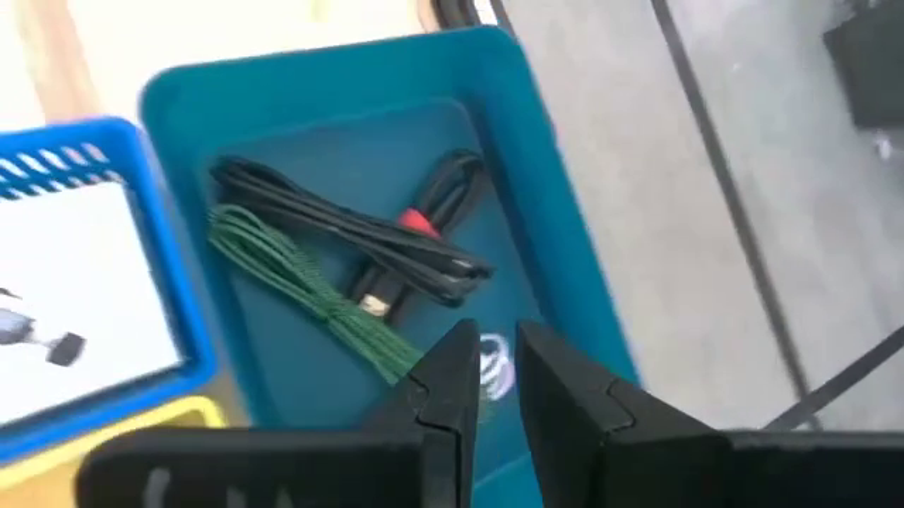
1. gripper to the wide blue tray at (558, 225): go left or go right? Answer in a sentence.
The answer is right.
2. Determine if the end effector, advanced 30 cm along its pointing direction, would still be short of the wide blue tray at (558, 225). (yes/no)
No.
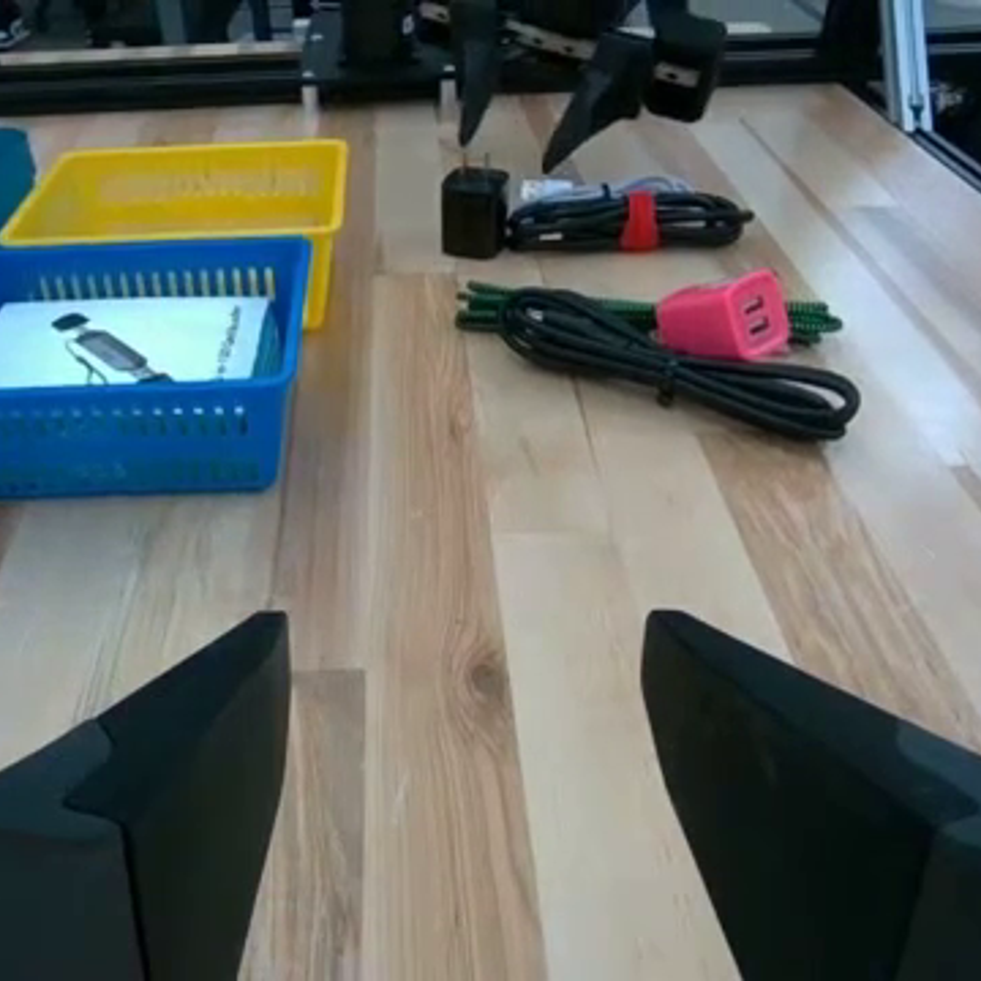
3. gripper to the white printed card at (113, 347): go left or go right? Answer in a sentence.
The answer is left.
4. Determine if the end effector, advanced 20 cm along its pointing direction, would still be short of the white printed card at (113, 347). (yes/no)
Yes.
